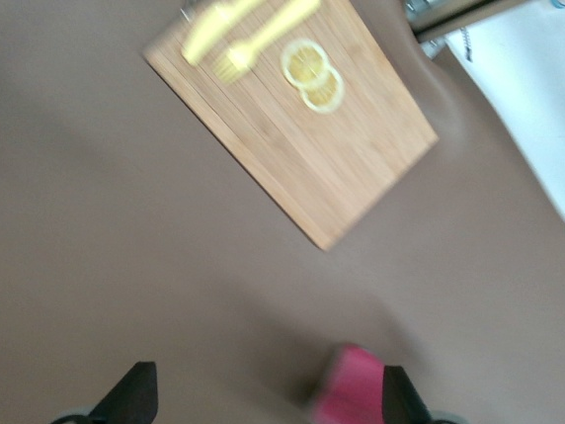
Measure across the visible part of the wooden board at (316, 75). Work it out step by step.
Actual size ≈ 24.0 cm
Endpoints: (232, 153), (367, 29)
Size in pixels = √((367 − 232)² + (153 − 29)²) = 183 px
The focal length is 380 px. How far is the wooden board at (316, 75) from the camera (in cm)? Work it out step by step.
Distance from the camera = focal length × actual size ÷ size in pixels = 380 × 24.0 ÷ 183 = 49.8 cm
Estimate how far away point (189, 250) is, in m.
0.504
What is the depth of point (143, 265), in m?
0.490
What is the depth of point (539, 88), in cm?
61.0
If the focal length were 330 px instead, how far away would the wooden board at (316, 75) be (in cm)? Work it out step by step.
Distance from the camera = focal length × actual size ÷ size in pixels = 330 × 24.0 ÷ 183 = 43.3 cm
